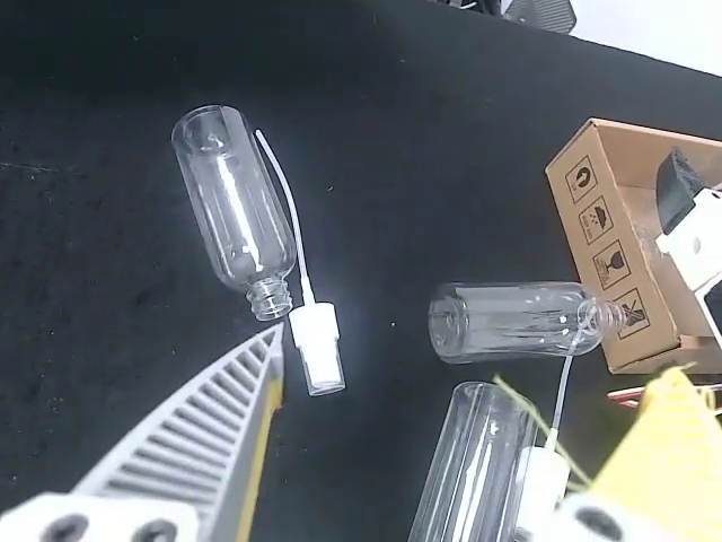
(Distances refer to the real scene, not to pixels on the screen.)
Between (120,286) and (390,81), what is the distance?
0.924ft

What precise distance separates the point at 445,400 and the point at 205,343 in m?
0.137

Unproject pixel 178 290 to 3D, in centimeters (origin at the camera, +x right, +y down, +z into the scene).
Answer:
(-10.8, 1.0, 30.3)

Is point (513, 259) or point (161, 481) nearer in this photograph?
point (161, 481)

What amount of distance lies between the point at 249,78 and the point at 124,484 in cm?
38.5

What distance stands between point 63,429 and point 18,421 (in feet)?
0.070

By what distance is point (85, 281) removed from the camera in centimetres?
29.6

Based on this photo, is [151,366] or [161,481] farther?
[151,366]

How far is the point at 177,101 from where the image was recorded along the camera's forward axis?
1.259 feet

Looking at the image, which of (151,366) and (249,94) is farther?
(249,94)

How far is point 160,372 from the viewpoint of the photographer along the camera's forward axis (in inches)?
10.69

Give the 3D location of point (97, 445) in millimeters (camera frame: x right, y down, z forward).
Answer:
(-126, 82, 245)

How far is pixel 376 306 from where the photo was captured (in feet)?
1.021

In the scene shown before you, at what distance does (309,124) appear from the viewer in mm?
400

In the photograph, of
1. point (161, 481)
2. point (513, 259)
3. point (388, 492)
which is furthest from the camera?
point (513, 259)

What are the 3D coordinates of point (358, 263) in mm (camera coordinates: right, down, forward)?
(-2, -7, 328)

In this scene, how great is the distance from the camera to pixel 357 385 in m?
0.280

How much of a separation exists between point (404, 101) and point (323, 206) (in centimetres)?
14.4

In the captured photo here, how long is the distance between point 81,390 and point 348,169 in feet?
0.736

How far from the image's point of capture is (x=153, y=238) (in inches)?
12.69

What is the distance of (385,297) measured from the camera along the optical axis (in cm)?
31.5

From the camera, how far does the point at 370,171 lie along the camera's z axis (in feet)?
1.257

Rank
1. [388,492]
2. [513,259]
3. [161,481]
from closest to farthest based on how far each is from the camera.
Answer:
[161,481] → [388,492] → [513,259]
